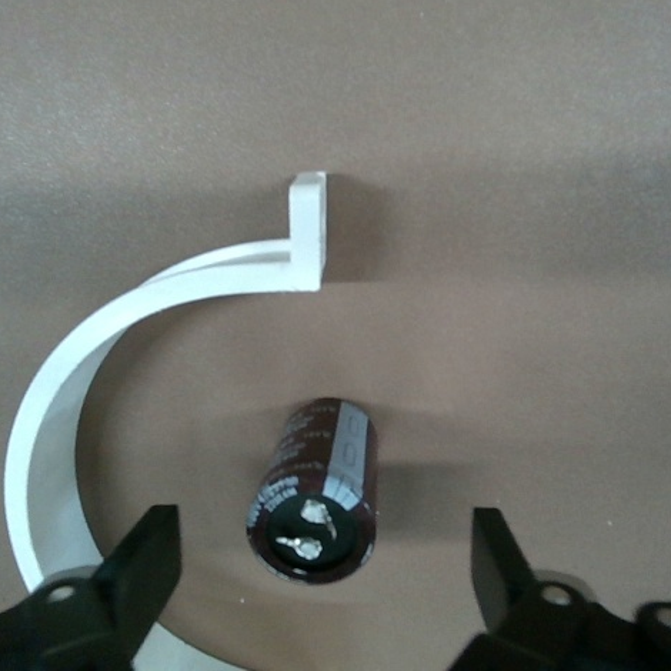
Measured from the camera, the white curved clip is 153mm away.
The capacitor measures 28mm across.
